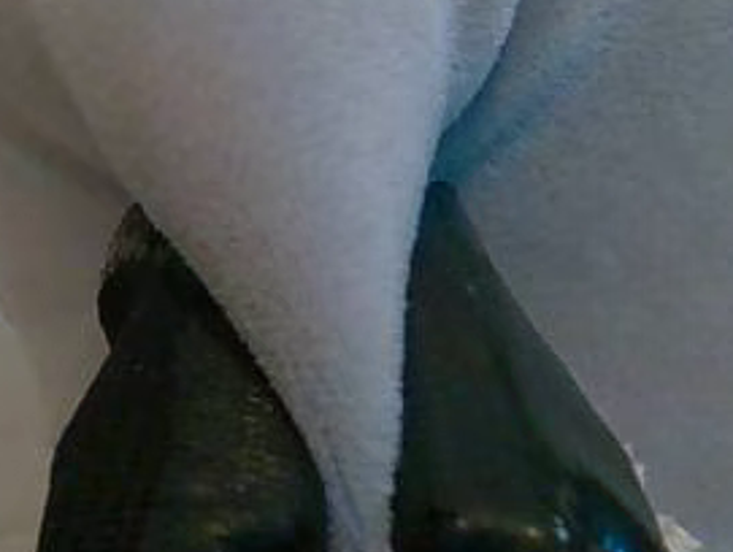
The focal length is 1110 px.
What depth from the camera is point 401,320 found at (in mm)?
67

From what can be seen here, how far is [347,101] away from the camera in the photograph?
72 millimetres

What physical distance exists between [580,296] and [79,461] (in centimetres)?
5.2

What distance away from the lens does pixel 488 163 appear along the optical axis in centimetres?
9.9

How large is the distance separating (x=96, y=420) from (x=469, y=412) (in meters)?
0.021

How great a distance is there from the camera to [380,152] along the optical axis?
0.234 feet

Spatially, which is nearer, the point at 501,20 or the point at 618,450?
the point at 618,450

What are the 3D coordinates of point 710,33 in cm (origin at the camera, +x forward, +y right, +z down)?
(10.1, 3.0, -2.2)

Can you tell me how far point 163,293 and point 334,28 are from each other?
0.022 m

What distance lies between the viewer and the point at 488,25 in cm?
9.0

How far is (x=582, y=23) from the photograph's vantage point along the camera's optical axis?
0.097m

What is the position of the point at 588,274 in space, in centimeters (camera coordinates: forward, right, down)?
(10.1, 1.9, 0.0)

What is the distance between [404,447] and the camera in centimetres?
6.3

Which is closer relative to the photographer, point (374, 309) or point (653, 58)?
point (374, 309)

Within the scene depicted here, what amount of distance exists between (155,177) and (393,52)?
1.9 centimetres

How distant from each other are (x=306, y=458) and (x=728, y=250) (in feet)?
0.175

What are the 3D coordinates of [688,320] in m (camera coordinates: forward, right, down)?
(0.100, 0.027, 0.004)

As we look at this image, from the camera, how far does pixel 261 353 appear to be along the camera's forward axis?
2.60 inches

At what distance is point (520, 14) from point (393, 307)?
0.039m

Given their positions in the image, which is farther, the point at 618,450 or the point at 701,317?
the point at 701,317

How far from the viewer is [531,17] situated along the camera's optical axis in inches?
3.78
